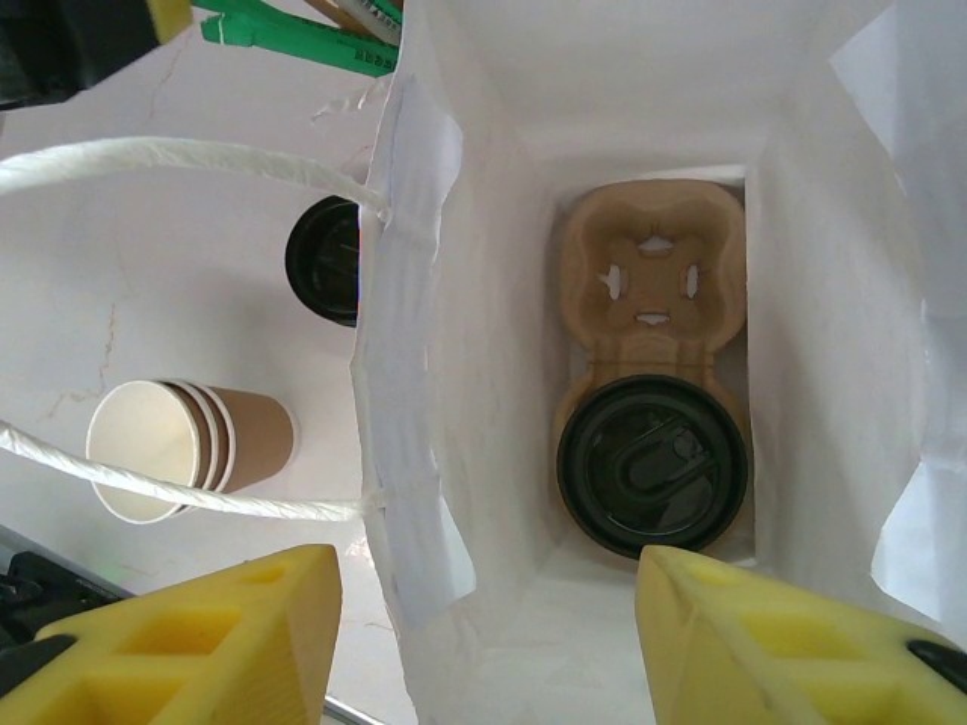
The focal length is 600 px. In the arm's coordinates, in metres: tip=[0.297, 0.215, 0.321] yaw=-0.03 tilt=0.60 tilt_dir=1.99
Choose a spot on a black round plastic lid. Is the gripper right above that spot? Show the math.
Black round plastic lid: pixel (653, 464)
Spot straight below the gripper: (604, 460)
Error right in the image: about 0.022 m
Error up in the image: about -0.001 m
Image right, in the arm's axes = (cos(yaw), sin(yaw)) = (cos(-0.03), sin(-0.03)) = (1.000, -0.030)
Image up, in the arm's axes = (-sin(yaw), cos(yaw)) = (0.030, 1.000)
Move = error right * image right + error up * image up = 0.022 * (1.000, -0.030) + (-0.001) * (0.030, 1.000) = (0.022, -0.002) m
Goal = tip + move = (0.297, 0.215) + (0.022, -0.002) = (0.319, 0.213) m
Length of the move = sqrt(0.022^2 + (-0.002)^2) = 0.022 m
Lined up (within 0.02 m)? 0.022 >= 0.02, so no
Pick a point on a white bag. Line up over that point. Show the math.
White bag: pixel (538, 101)
Spot straight below the gripper: (604, 460)
Error right in the image: about -0.018 m
Error up in the image: about 0.148 m
Image right, in the arm's axes = (cos(yaw), sin(yaw)) = (cos(-0.03), sin(-0.03)) = (1.000, -0.030)
Image up, in the arm's axes = (-sin(yaw), cos(yaw)) = (0.030, 1.000)
Move = error right * image right + error up * image up = -0.018 * (1.000, -0.030) + 0.148 * (0.030, 1.000) = (-0.014, 0.149) m
Goal = tip + move = (0.297, 0.215) + (-0.014, 0.149) = (0.283, 0.364) m
Length of the move = sqrt((-0.014)^2 + 0.149^2) = 0.150 m
Lined up before the move (within 0.02 m)? 0.150 >= 0.02, so no
